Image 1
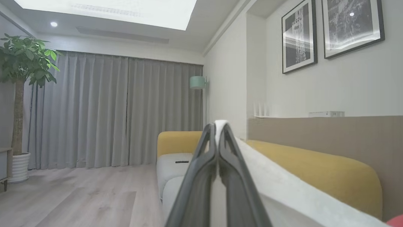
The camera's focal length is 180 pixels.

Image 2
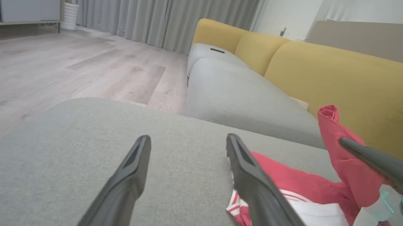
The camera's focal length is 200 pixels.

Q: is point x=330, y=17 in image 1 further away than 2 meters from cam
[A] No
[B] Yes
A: A
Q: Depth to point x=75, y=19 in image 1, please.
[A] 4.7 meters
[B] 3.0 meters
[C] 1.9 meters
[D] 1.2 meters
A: B
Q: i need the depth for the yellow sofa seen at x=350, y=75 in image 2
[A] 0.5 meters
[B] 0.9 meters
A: B
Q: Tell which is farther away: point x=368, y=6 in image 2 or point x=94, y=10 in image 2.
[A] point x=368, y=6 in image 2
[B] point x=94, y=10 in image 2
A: B
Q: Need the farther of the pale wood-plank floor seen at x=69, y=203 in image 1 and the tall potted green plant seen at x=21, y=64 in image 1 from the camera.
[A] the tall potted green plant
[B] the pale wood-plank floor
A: A
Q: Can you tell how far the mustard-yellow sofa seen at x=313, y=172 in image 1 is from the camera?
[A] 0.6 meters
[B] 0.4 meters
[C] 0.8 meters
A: C
